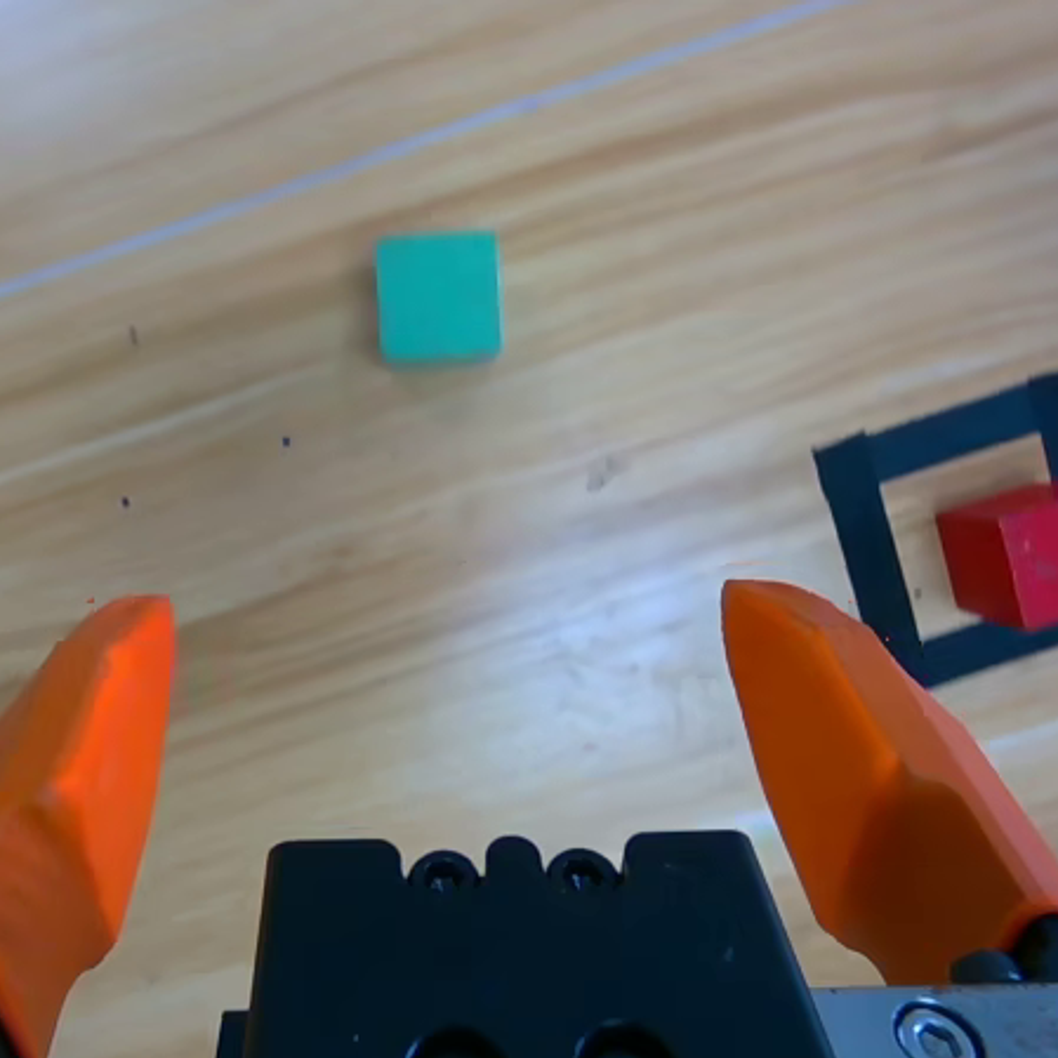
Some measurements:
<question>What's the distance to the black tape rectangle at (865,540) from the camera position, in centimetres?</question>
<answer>35.1 centimetres</answer>
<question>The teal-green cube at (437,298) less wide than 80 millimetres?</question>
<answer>yes</answer>
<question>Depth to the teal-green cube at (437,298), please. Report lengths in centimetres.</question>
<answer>30.7 centimetres</answer>
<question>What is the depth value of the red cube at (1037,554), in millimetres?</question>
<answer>310 millimetres</answer>
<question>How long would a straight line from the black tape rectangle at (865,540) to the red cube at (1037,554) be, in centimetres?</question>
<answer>5.6 centimetres</answer>
